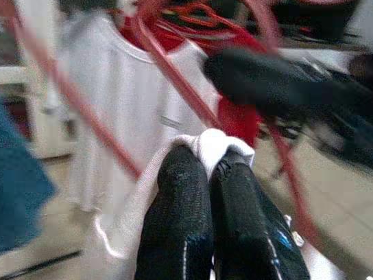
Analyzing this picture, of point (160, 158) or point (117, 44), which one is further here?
point (117, 44)

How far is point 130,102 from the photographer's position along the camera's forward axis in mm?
577

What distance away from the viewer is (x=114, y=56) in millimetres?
538

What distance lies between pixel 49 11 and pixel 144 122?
65.8cm

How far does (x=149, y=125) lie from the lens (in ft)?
1.97

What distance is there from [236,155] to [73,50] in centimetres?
54.7

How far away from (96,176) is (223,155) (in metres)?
0.62

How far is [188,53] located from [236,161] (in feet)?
1.59

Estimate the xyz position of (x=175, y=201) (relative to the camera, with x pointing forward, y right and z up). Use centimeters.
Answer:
(6.4, -0.2, -1.4)

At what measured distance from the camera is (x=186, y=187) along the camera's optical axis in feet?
0.22

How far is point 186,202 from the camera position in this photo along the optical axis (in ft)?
0.21

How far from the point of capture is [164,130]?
60.2cm

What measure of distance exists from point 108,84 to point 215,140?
0.51 m

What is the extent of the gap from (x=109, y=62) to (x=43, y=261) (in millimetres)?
697

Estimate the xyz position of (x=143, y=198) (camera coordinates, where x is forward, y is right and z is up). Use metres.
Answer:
(0.100, -0.015, -0.021)

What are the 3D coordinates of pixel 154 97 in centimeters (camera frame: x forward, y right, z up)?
(57.4, -6.6, 8.7)

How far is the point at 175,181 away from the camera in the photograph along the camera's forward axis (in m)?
0.07

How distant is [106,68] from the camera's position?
547mm

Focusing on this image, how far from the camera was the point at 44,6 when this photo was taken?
923 mm

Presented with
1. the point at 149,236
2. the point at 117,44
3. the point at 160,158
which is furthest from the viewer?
the point at 117,44

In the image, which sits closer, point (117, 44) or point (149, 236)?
point (149, 236)

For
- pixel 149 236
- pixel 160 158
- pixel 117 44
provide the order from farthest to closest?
pixel 117 44, pixel 160 158, pixel 149 236
